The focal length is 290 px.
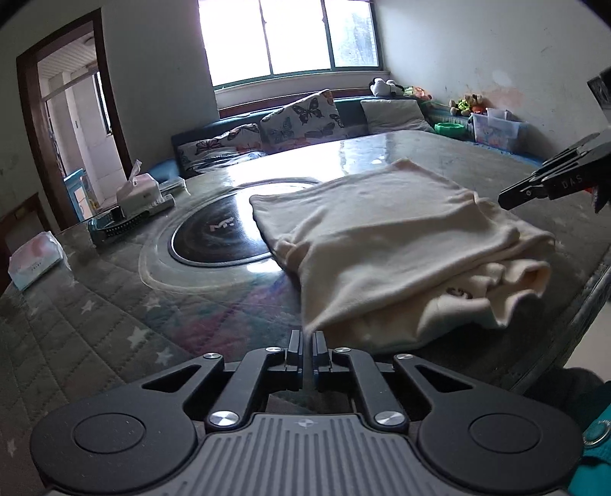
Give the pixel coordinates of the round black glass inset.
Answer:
(214, 237)

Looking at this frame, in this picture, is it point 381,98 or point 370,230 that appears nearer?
point 370,230

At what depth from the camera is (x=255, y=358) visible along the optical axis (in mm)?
99

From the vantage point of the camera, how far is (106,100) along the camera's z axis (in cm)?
147.3

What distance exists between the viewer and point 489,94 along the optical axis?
1.715 meters

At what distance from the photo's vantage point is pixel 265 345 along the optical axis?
0.197 metres

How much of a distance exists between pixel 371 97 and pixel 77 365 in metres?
2.775

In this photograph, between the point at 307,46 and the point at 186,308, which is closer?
the point at 186,308

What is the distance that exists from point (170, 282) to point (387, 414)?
0.277 meters

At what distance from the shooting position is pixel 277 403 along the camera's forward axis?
156mm

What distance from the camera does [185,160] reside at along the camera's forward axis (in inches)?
69.87

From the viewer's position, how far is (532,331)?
0.159m

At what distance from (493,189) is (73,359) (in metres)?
0.591

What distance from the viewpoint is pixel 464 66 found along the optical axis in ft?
5.896

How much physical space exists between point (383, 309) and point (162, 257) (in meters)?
0.284

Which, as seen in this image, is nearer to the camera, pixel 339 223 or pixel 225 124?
pixel 339 223

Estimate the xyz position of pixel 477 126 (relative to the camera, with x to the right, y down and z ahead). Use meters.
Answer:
(1.362, -1.136, 1.764)

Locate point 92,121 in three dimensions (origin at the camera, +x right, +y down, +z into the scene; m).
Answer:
(-3.286, -2.255, 2.948)
